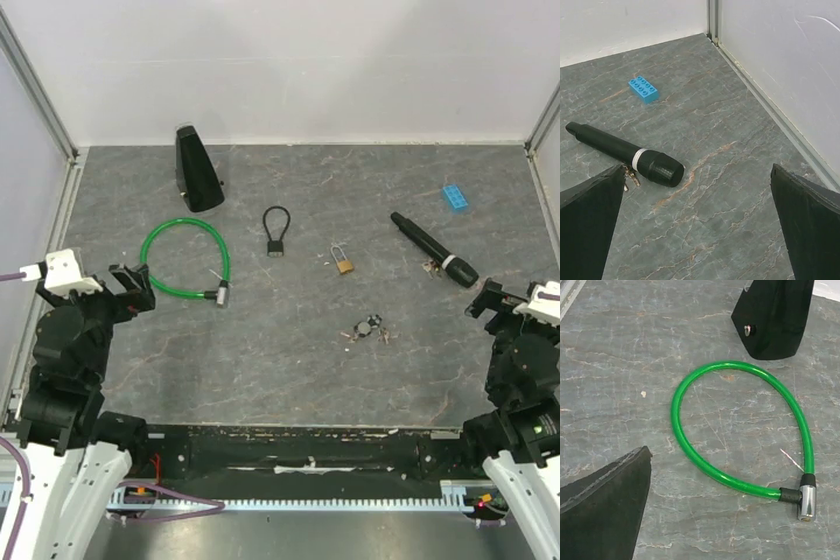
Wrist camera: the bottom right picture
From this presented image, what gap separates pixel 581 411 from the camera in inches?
17.56

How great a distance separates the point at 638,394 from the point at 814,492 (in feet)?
0.861

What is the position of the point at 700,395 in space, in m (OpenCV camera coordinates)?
(0.002, -0.035, 0.480)

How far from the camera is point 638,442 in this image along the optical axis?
0.432 metres

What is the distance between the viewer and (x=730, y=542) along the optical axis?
1.237 ft

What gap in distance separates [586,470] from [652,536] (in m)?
0.108

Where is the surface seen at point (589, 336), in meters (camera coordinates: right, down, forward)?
(-0.157, -0.121, 0.513)

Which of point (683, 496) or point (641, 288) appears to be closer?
point (683, 496)

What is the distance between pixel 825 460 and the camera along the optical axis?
1.457 feet

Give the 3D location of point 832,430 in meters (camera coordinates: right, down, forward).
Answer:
(0.196, 0.016, 0.472)

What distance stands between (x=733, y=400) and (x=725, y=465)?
0.103m

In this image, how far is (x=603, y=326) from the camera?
20.77 inches

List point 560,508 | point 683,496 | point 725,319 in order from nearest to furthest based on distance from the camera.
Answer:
1. point 560,508
2. point 683,496
3. point 725,319

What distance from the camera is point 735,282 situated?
628 millimetres

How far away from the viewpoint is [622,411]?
1.486 ft

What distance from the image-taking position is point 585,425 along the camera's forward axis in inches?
17.21

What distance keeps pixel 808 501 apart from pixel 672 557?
16.7 cm

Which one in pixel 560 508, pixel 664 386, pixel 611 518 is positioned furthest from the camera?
pixel 664 386

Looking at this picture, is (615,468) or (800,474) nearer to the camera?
(615,468)

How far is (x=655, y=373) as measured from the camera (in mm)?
491

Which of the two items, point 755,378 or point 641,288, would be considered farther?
point 641,288

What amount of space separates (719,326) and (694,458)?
251mm

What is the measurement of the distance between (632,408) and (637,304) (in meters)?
0.202
